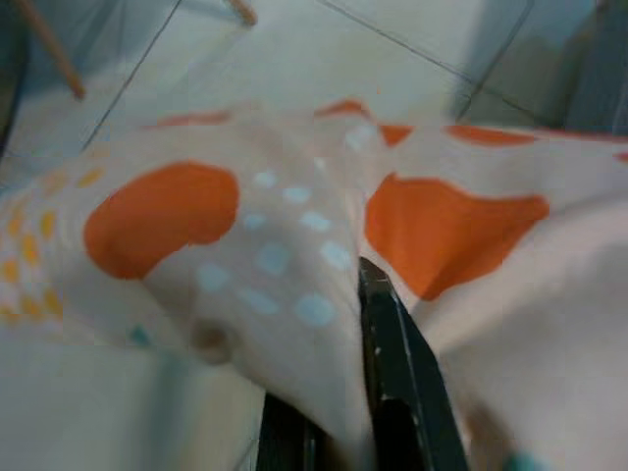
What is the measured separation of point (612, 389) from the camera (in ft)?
0.255

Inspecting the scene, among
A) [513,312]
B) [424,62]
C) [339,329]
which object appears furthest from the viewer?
[424,62]

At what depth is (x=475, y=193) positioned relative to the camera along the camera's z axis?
0.393 feet

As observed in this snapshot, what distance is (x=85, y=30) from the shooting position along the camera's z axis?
0.882 m

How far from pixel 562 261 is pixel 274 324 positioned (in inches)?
2.93

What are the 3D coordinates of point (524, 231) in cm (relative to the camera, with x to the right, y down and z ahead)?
(5.4, -0.1, 10.4)

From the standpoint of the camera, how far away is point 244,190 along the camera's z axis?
9.7 cm

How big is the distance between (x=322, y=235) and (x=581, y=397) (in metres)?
0.060

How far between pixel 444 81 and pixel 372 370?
78.7 centimetres

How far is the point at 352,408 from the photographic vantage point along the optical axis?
6.4 centimetres

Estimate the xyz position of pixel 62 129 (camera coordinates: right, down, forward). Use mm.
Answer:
(-569, -237, 885)

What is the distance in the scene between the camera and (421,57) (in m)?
0.765

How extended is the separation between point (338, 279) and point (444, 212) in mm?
58

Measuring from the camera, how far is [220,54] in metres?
0.830

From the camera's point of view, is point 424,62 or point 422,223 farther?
point 424,62

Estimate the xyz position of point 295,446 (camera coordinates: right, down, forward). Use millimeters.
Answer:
(-3, 32, 61)

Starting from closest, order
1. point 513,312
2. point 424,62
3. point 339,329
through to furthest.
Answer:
point 339,329, point 513,312, point 424,62

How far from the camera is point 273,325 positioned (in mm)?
68

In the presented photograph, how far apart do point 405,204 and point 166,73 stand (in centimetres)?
87.6

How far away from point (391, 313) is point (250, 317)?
0.025 metres

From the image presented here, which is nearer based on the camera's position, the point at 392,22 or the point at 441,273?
the point at 441,273

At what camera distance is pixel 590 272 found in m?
0.095
